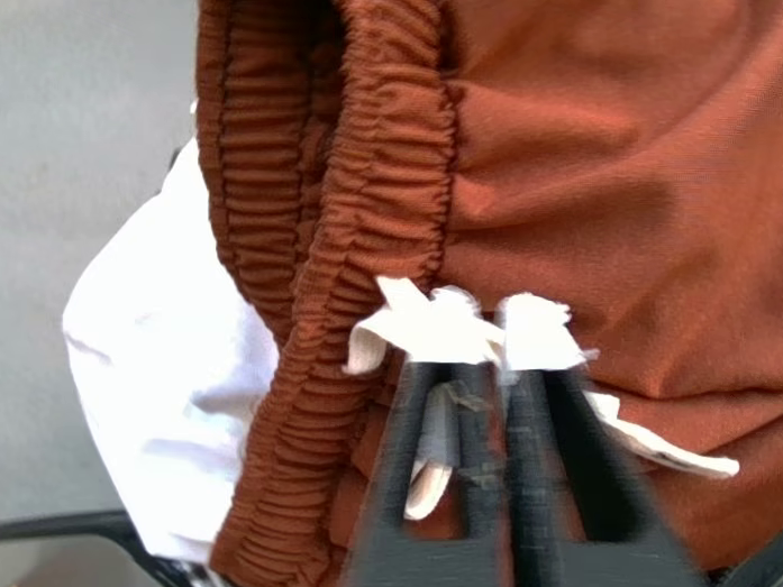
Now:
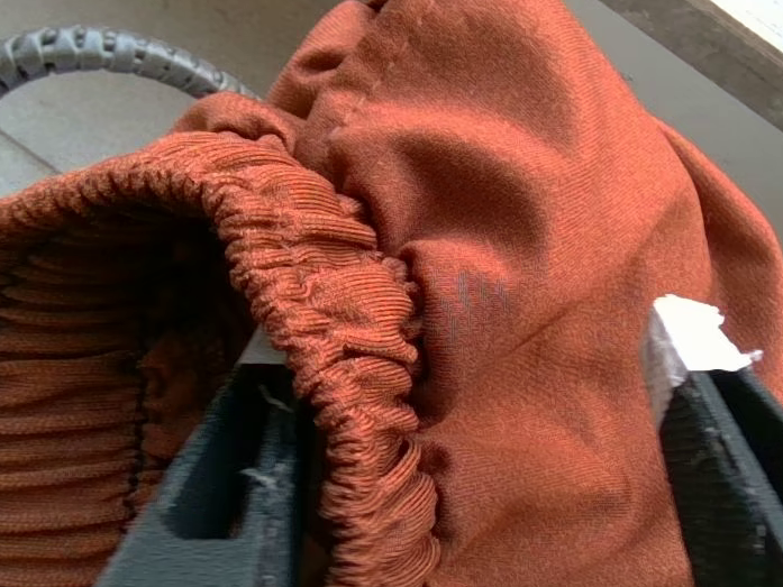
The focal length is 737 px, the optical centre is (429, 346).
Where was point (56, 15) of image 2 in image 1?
out of view
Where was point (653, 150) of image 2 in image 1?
out of view
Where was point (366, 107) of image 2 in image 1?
out of view
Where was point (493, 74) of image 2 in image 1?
out of view
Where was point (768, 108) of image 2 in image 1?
out of view
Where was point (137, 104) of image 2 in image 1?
out of view
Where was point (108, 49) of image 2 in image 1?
out of view
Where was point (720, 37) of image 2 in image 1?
out of view
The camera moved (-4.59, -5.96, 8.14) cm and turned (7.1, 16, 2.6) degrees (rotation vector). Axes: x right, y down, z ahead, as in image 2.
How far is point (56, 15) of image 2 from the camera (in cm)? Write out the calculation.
Same point in image 1: out of view, so can't triangulate
Depth by eye: about 60.2 cm
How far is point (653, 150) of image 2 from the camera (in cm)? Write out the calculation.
Same point in image 1: out of view, so can't triangulate
Depth by eye: about 12.3 cm
